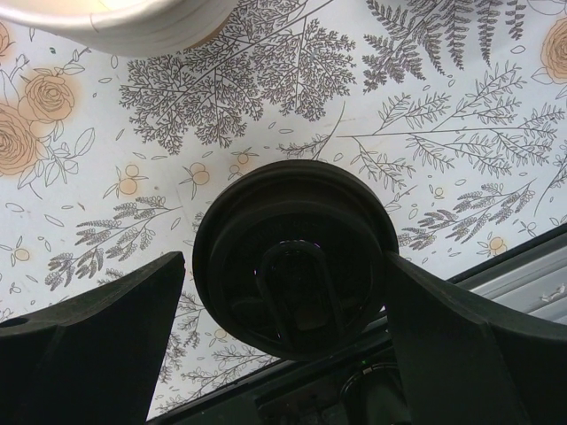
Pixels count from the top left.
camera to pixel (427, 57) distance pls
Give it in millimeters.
217 mm
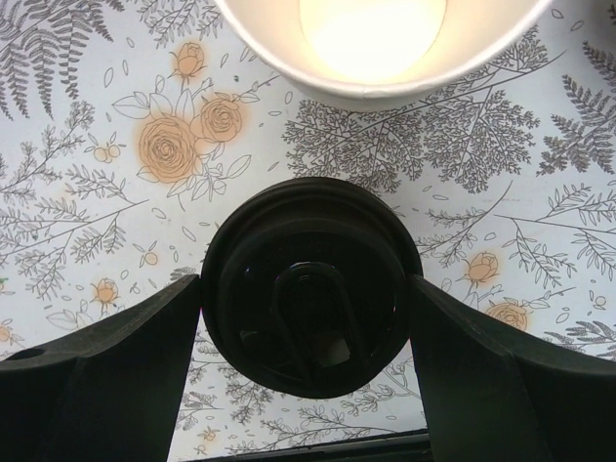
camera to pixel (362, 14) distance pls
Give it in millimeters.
160 mm
